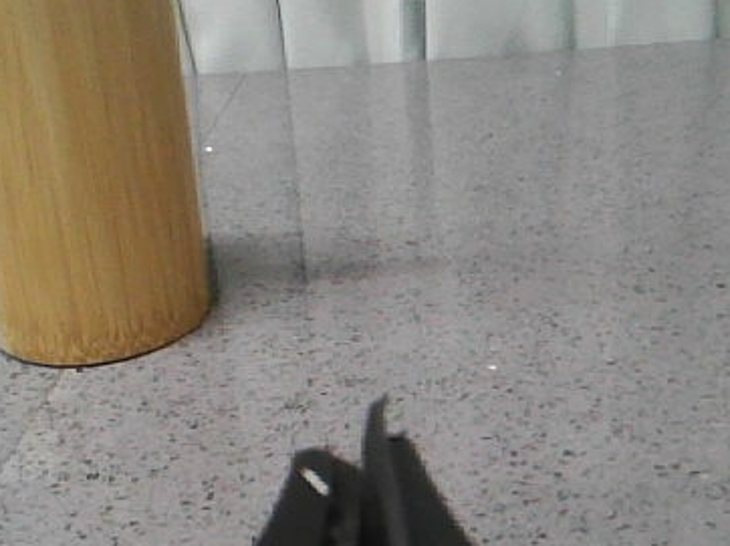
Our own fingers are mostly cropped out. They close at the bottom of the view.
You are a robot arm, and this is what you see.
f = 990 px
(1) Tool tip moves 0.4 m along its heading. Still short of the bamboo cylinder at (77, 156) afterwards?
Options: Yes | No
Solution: No
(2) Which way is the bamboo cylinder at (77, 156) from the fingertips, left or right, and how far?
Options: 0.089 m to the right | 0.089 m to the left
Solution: 0.089 m to the left
